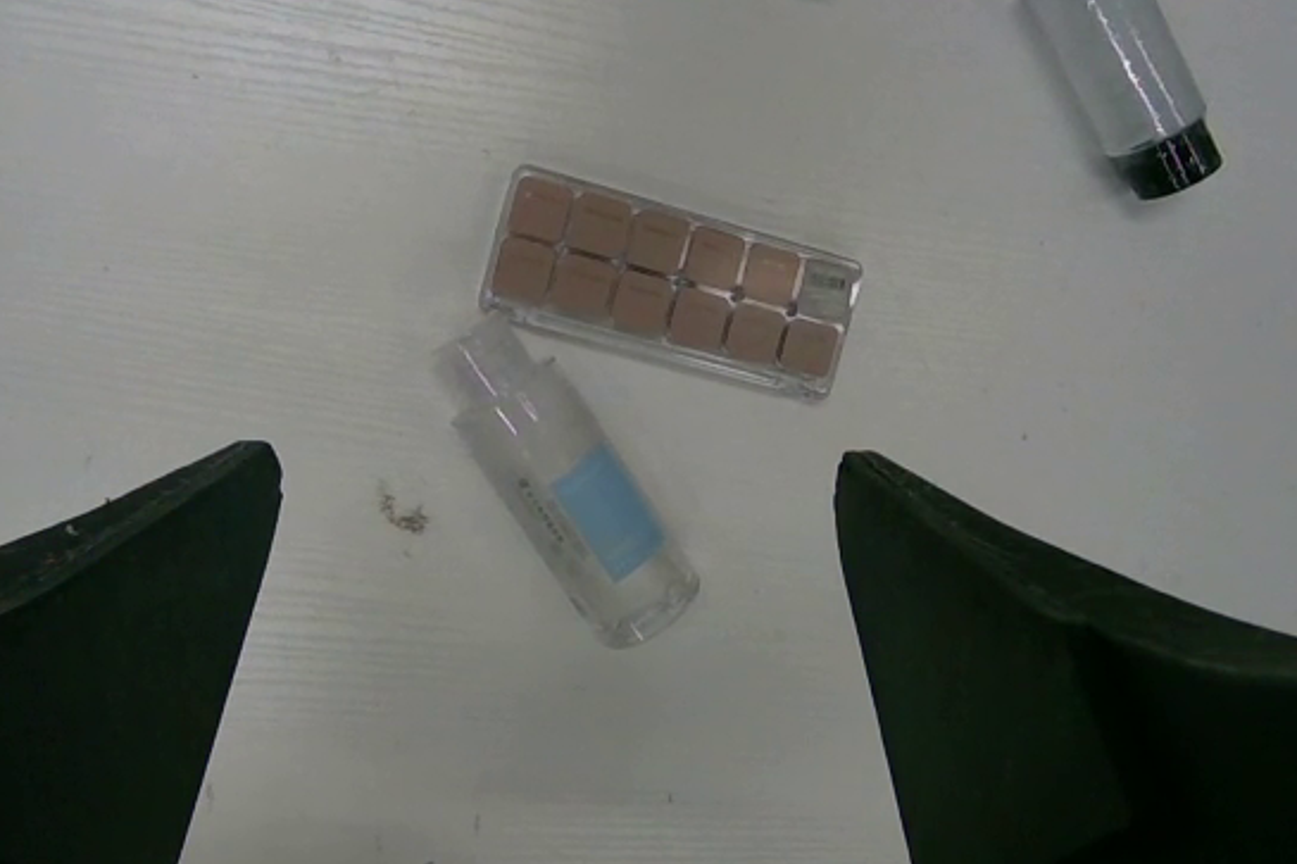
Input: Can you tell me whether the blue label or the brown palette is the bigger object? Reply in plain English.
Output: Out of the blue label and the brown palette, the one that is bigger in person is the brown palette.
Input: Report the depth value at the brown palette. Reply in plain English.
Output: Measured from the camera, the brown palette is 316 millimeters away.
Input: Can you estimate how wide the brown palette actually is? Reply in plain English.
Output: For the brown palette, the width is 51 millimeters.
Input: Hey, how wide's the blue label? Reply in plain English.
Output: The width across the blue label works out to 24 millimeters.
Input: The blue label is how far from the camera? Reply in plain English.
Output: The distance from the camera to the blue label is 292 millimeters.
